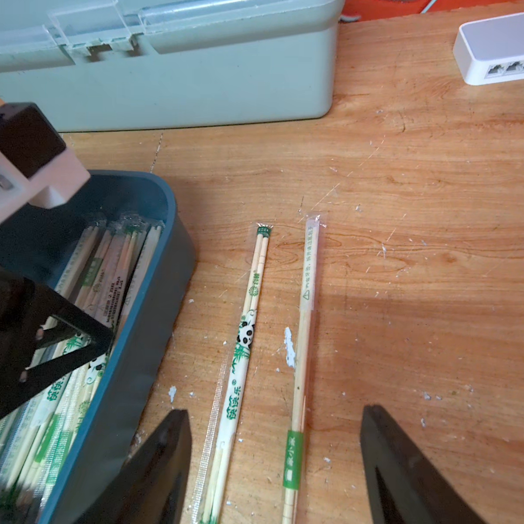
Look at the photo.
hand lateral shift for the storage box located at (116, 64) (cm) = left 15.8
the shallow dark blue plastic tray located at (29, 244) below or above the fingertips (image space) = above
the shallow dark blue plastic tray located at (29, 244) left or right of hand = left
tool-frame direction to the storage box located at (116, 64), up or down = up
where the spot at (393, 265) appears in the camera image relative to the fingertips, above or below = above
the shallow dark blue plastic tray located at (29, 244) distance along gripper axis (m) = 0.174
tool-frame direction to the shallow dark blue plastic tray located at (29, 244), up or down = down
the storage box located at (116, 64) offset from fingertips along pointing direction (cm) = 27.1
